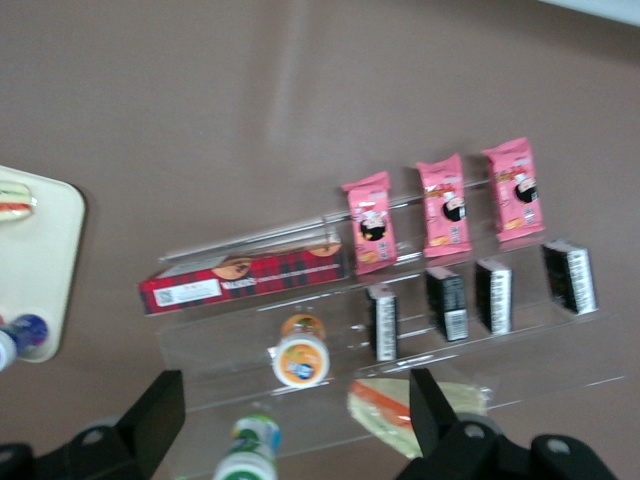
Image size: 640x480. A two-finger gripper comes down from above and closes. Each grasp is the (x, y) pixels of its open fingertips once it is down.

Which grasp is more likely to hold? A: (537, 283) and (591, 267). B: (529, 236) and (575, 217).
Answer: A

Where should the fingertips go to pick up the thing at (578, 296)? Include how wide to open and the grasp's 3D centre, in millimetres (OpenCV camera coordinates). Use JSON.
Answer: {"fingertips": [[535, 282], [592, 265]], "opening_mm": 69, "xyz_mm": [277, 39, 442]}

